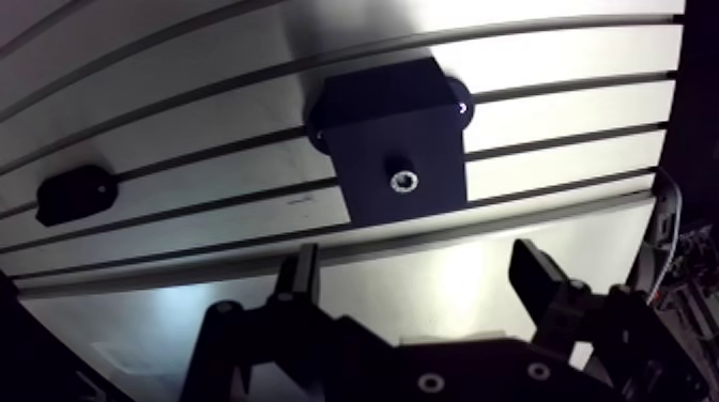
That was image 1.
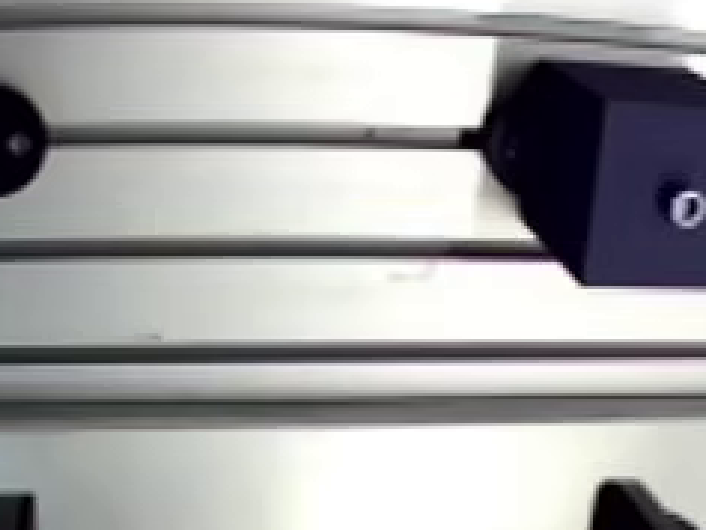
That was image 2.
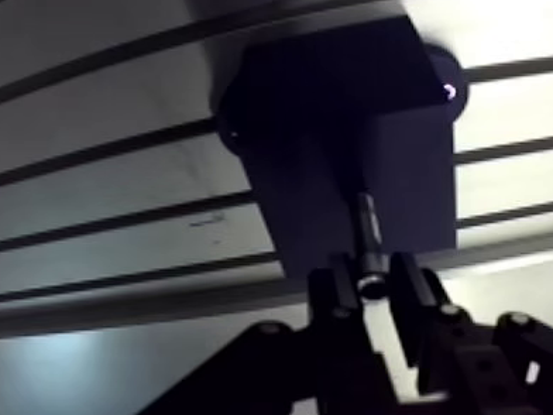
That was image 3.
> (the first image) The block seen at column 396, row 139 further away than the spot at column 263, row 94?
No
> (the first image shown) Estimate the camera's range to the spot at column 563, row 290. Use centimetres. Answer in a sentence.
The distance from the camera to the spot at column 563, row 290 is 12.2 centimeters.
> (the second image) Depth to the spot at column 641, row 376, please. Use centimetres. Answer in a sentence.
The spot at column 641, row 376 has a depth from the camera of 55.1 centimeters.
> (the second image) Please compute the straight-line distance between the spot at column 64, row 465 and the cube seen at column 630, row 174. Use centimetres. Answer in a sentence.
The direct distance between the spot at column 64, row 465 and the cube seen at column 630, row 174 works out to 27.6 centimeters.
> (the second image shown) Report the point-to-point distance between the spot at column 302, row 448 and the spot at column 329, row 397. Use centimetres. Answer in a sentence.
The spot at column 302, row 448 and the spot at column 329, row 397 sit about 2.6 centimeters from each other.
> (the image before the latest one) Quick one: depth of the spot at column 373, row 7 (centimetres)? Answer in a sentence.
The camera is separated from the spot at column 373, row 7 by 46.4 centimeters.
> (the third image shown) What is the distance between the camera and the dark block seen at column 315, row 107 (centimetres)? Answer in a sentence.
The distance from the camera to the dark block seen at column 315, row 107 is 18.5 centimeters.
